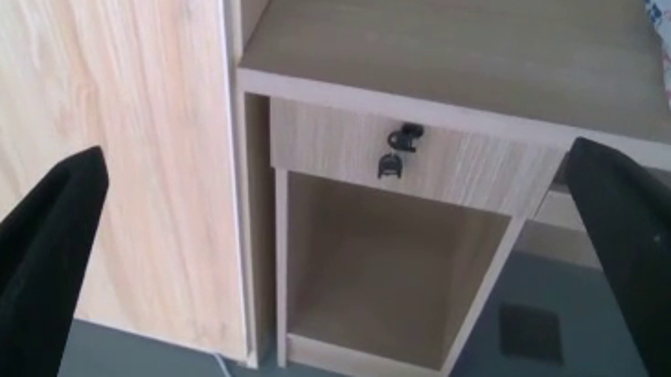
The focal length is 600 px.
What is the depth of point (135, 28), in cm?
54.2
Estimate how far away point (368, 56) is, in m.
0.565
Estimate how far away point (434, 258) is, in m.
1.056
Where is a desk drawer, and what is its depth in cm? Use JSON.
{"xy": [471, 170], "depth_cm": 58.8}
